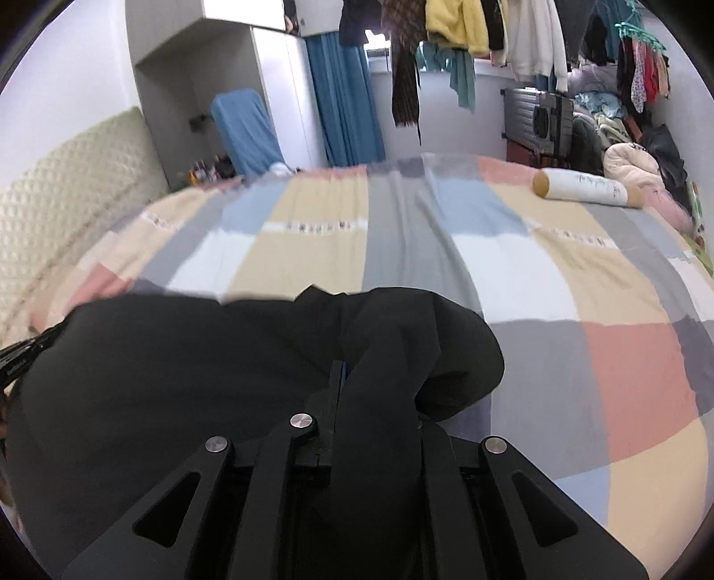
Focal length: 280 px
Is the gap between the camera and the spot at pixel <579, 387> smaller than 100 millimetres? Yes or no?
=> No
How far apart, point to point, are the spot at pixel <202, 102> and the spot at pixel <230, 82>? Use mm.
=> 205 millimetres
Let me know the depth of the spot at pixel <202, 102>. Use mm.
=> 1000 millimetres
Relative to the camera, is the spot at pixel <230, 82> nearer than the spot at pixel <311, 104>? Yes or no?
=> Yes
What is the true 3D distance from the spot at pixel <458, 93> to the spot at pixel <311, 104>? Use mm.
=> 945 millimetres
